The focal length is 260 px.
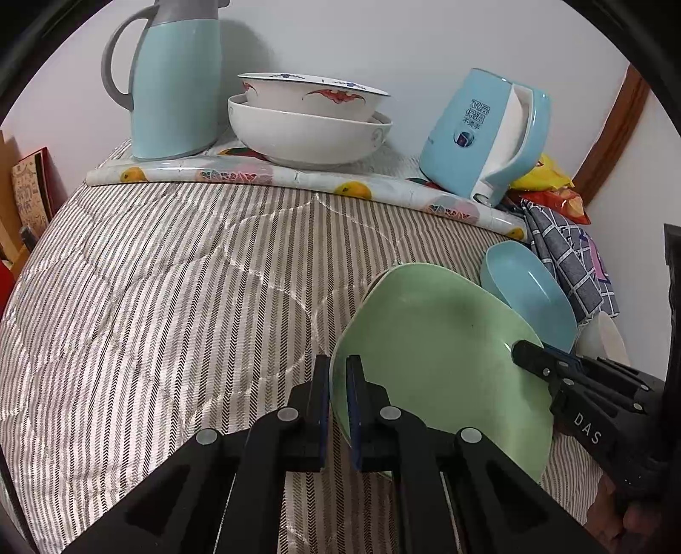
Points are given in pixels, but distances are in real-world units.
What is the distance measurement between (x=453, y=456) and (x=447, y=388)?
0.313 ft

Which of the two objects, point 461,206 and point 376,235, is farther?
point 461,206

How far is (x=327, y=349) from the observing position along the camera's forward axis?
16.5cm

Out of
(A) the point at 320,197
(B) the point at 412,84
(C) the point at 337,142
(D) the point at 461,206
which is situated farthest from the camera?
(B) the point at 412,84

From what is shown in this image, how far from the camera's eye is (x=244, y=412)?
0.429 feet

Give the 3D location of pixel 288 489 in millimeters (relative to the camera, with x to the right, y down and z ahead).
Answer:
(-25, 103, 111)

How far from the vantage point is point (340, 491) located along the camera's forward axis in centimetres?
11.5

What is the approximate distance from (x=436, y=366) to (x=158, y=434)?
0.568 ft

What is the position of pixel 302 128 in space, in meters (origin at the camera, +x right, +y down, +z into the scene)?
(-0.030, -0.147, 0.194)

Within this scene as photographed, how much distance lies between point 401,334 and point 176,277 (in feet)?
0.53

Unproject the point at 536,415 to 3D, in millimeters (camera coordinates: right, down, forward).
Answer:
(135, 80, 125)

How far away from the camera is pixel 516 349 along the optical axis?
154mm

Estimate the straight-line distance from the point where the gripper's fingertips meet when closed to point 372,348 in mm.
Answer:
24

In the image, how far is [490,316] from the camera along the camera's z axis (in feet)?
0.53

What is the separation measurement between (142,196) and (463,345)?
0.32 metres

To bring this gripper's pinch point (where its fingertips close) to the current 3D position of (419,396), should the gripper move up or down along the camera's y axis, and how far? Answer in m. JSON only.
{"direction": "down", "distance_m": 0.024}

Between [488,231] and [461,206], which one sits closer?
[461,206]

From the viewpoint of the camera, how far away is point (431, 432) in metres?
0.07

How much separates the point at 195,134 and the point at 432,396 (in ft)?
1.17

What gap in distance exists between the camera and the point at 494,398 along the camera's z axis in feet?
0.48

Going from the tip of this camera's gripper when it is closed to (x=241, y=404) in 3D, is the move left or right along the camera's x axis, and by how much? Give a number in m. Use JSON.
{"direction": "left", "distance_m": 0.053}

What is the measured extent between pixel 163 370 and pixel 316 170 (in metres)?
0.23

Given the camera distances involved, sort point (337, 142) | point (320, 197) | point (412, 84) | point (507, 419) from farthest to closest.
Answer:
point (412, 84) → point (320, 197) → point (337, 142) → point (507, 419)

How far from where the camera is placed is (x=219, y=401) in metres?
0.13

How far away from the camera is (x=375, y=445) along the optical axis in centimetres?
6.8

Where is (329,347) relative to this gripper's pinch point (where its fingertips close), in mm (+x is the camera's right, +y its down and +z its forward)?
(-4, -2, 36)

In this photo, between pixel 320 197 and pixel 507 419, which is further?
pixel 320 197
